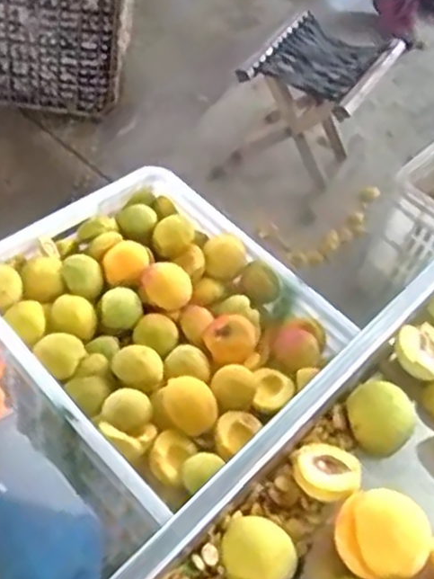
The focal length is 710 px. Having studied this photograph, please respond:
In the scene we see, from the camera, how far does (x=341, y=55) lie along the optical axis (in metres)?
1.28

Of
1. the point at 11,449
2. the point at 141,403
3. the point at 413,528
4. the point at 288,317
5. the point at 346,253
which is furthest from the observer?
the point at 346,253

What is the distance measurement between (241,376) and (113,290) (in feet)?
0.62

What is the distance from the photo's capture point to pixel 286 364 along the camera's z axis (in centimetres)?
88.1

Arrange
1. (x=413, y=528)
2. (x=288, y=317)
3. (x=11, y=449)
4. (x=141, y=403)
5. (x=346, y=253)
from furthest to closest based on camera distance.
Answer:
1. (x=346, y=253)
2. (x=288, y=317)
3. (x=141, y=403)
4. (x=413, y=528)
5. (x=11, y=449)

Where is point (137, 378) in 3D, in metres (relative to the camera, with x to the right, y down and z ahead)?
(-0.093, 0.098, 0.832)

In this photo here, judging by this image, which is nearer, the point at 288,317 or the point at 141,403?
the point at 141,403

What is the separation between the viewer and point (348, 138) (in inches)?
58.39

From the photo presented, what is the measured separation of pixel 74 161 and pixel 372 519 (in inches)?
39.62

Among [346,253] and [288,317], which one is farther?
[346,253]

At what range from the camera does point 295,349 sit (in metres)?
0.89

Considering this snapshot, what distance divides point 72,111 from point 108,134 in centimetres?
8.8

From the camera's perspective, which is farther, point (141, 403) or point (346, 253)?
point (346, 253)

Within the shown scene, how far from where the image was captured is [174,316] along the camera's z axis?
0.90m

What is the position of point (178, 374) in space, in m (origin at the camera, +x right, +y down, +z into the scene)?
(-0.047, 0.096, 0.848)

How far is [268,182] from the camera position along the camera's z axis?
142.1 centimetres

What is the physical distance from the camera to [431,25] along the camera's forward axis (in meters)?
1.78

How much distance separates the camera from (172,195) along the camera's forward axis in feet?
3.28

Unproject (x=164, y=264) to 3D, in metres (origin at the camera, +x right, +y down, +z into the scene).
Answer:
(-0.069, -0.036, 0.919)

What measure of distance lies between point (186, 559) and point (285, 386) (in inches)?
12.99

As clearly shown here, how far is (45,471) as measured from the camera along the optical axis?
0.981 feet

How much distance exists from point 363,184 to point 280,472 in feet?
3.16

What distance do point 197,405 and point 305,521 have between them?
0.23 metres
